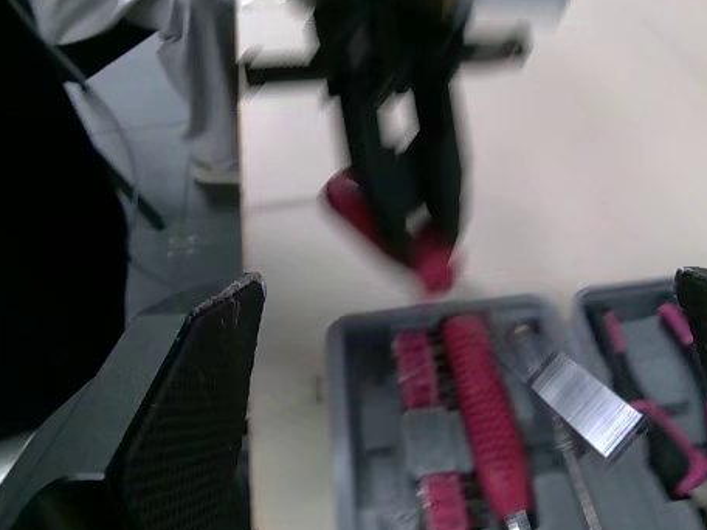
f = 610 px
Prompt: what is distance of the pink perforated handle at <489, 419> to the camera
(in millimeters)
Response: 272 millimeters.

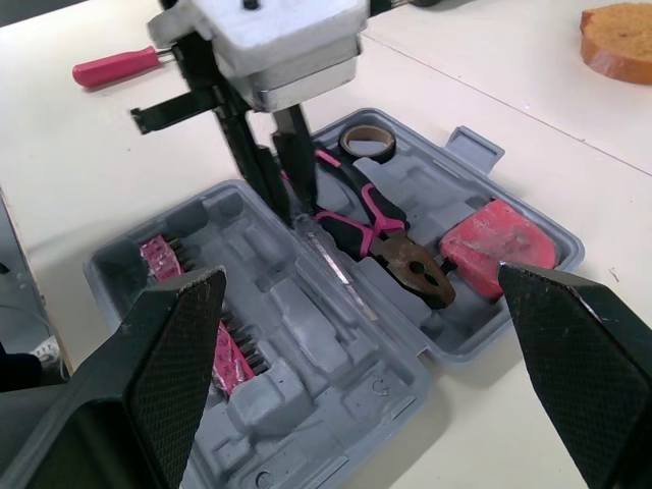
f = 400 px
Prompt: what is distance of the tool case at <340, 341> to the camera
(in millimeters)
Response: 216 millimeters.

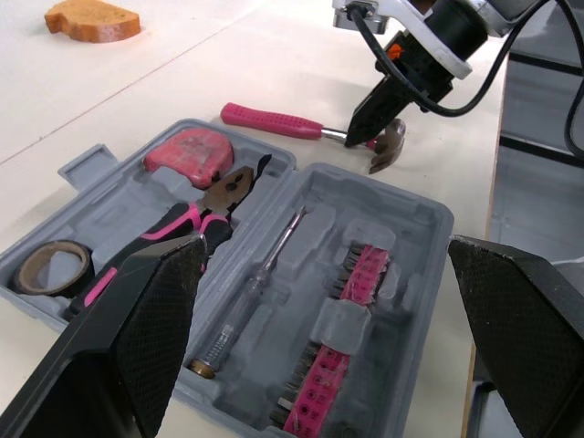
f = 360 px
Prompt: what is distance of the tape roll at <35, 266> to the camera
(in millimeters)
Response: 216 millimeters.

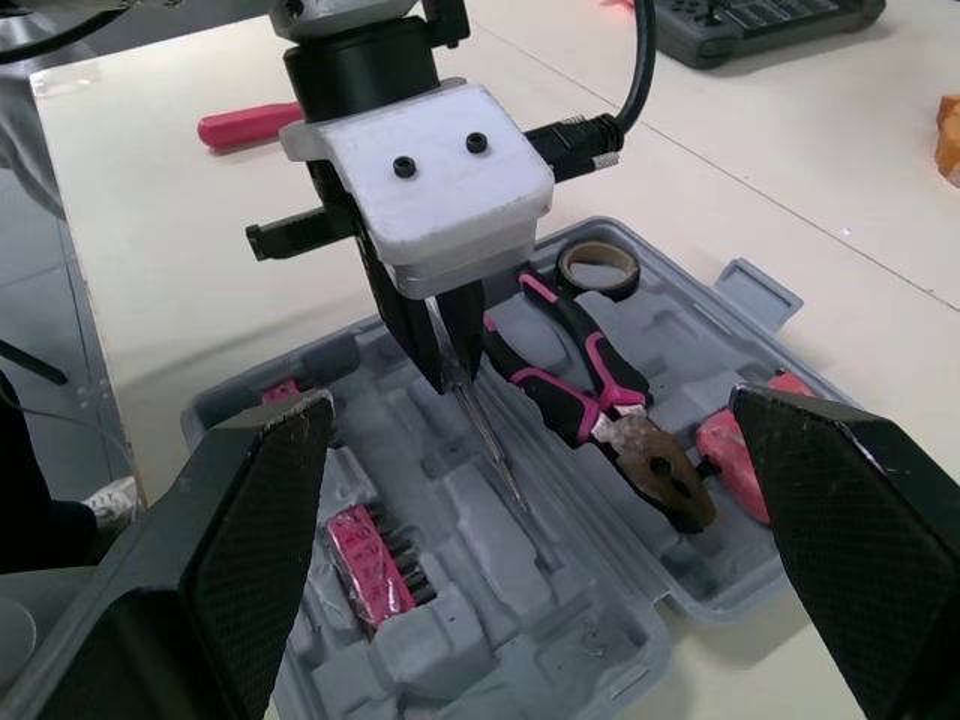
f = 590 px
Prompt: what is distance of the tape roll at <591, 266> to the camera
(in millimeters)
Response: 320 millimeters.

